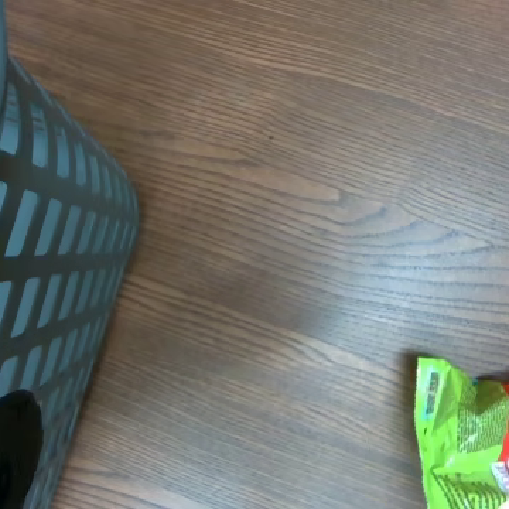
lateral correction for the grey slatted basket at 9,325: left
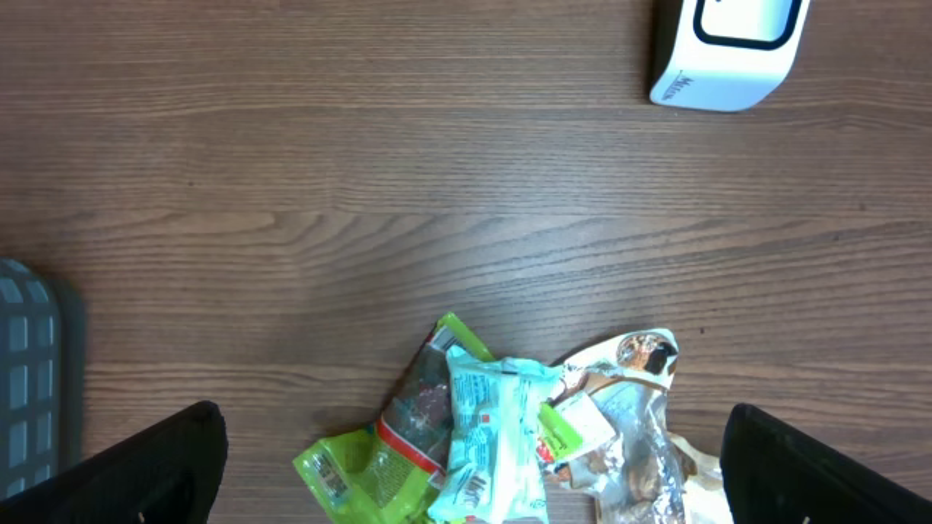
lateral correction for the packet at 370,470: left
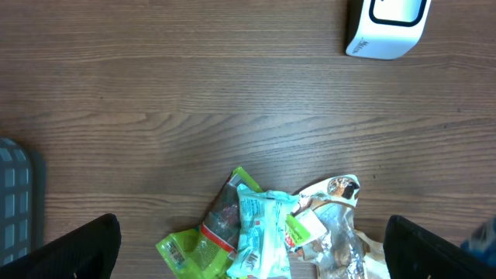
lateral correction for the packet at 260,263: right
